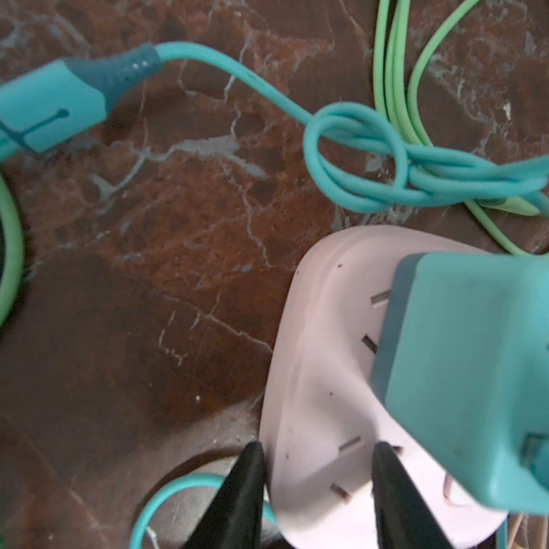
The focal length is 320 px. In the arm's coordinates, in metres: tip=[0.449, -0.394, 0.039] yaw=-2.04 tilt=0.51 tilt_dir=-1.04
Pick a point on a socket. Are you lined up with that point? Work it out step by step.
Socket: pixel (325, 418)
Spot straight below the gripper: (315, 463)
Error right in the picture ≈ 0.002 m
Error up in the picture ≈ 0.014 m
Picture right, in the arm's axes = (cos(yaw), sin(yaw)) = (cos(-2.04), sin(-2.04)) = (-0.452, -0.892)
Picture up, in the arm's axes = (-sin(yaw), cos(yaw)) = (0.892, -0.452)
Move = error right × picture right + error up × picture up = 0.002 × (-0.452, -0.892) + 0.014 × (0.892, -0.452) = (0.012, -0.008) m
Goal = tip + move = (0.449, -0.394) + (0.012, -0.008) = (0.461, -0.402) m
Distance to move = √(0.012² + (-0.008)²) = 0.014 m
Lined up (within 0.02 m)? 0.014 < 0.02, so yes
